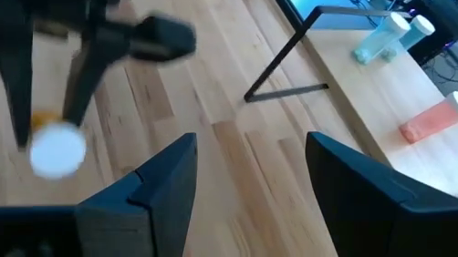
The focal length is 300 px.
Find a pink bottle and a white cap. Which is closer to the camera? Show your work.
Pink bottle: at (454, 110), depth ≈ 26.2 cm
White cap: at (59, 143), depth ≈ 14.1 cm
Depths: 14.1 < 26.2
Answer: white cap
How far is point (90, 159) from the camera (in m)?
0.301
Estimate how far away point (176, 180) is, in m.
0.075
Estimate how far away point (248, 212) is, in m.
0.344
